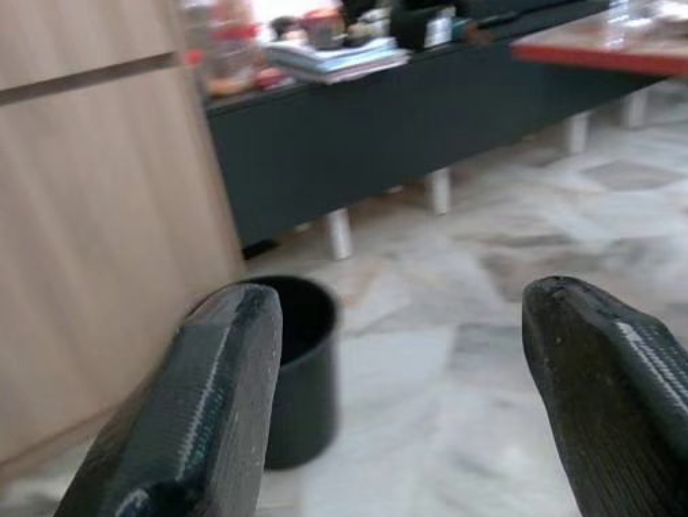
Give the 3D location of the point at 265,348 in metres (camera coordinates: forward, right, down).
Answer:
(0.088, -0.012, 0.014)

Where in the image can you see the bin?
(290, 366)

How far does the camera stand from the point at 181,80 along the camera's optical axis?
999 millimetres

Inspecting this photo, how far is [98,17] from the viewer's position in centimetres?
90.2

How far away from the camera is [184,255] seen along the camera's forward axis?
1137 millimetres

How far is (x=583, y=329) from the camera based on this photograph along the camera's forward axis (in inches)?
3.09

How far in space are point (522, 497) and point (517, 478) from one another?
0.04 metres

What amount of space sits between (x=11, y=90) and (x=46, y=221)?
218 mm

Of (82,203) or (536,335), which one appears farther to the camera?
(82,203)

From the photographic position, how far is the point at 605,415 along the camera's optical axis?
70 millimetres

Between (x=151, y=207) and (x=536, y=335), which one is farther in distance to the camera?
(x=151, y=207)

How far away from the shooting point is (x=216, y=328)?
0.257 ft

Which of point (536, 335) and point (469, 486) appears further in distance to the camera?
point (469, 486)

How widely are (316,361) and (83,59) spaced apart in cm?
62.8

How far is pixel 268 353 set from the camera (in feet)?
0.30

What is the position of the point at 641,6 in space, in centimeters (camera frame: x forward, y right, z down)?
(70.3, 38.6, -32.7)

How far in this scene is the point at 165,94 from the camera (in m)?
0.99

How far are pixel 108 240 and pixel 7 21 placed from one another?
382mm
